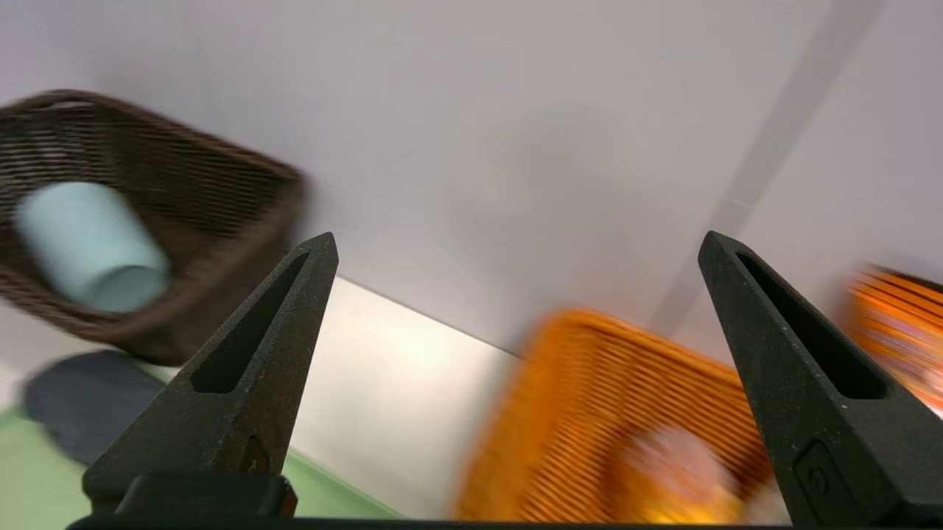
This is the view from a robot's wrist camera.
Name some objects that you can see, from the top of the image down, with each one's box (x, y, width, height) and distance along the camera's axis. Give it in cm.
1. dark brown wicker basket: [0, 91, 304, 274]; 44.8 cm
2. light blue cup: [15, 182, 155, 130]; 35.2 cm
3. orange wicker basket: [456, 310, 315, 212]; 36.9 cm
4. dark gray cloth: [23, 350, 141, 114]; 29.3 cm
5. green mat: [0, 410, 401, 120]; 29.8 cm

